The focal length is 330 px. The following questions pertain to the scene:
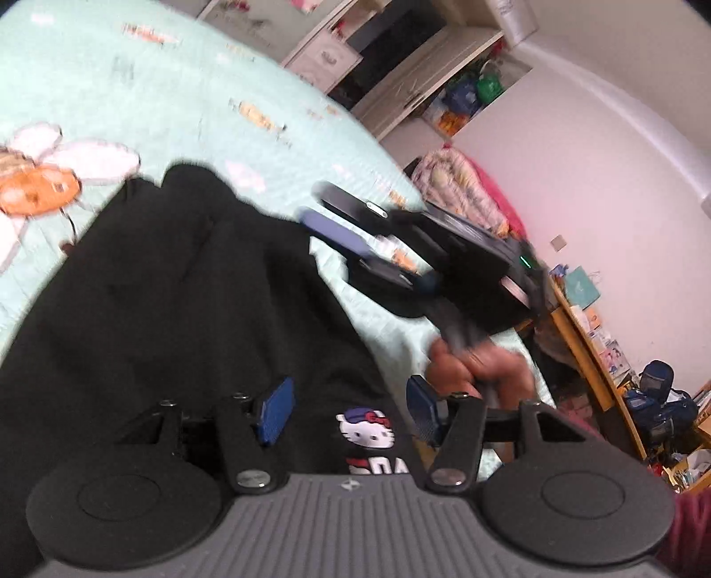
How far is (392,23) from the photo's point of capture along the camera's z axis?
263.4 cm

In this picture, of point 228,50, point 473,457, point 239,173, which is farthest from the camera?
point 228,50

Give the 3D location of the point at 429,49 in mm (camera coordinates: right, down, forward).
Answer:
(705, -2252, 2232)

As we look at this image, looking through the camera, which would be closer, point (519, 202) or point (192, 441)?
point (192, 441)

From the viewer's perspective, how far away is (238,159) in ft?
1.107

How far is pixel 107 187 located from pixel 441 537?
25.9cm

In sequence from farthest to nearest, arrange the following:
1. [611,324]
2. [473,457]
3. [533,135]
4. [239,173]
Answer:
[533,135], [611,324], [239,173], [473,457]

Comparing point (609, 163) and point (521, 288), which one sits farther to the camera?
point (609, 163)

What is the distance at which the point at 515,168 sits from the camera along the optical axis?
6.574 feet

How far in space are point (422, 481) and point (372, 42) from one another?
13.152 feet

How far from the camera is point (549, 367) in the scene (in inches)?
58.42

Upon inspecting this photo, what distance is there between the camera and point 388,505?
56 mm

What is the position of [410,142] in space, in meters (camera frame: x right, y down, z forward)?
(0.516, -1.380, 2.554)

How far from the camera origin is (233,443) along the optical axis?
0.074 meters

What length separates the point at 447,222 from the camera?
8.47 inches

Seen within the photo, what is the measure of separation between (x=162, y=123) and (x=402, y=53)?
3.422m

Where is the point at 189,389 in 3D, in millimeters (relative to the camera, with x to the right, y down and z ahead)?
(-72, 38, 136)

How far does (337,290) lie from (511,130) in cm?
247.1

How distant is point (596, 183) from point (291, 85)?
1.954 m

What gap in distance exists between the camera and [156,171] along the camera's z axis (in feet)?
0.742

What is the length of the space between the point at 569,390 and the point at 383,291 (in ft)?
5.439

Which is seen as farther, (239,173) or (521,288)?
(239,173)

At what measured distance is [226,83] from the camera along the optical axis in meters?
0.490
